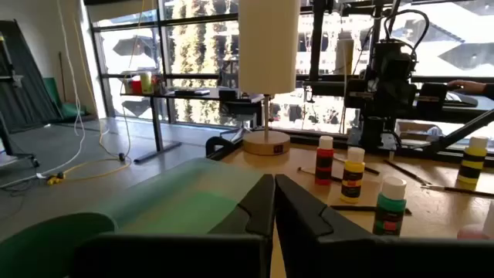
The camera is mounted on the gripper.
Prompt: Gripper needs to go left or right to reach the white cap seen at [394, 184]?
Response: right

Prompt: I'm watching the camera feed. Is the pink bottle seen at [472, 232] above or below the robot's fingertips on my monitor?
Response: below

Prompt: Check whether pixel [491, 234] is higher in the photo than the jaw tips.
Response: nope

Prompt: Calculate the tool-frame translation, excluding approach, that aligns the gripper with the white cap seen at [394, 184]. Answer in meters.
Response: right by 0.175 meters, down by 0.105 meters

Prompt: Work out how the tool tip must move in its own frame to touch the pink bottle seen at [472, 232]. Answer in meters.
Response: right by 0.142 meters, down by 0.060 meters, forward by 0.042 meters

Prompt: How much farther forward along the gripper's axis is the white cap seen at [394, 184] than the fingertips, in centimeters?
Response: approximately 18.5 centimeters

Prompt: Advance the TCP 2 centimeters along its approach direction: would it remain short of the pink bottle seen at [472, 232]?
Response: yep

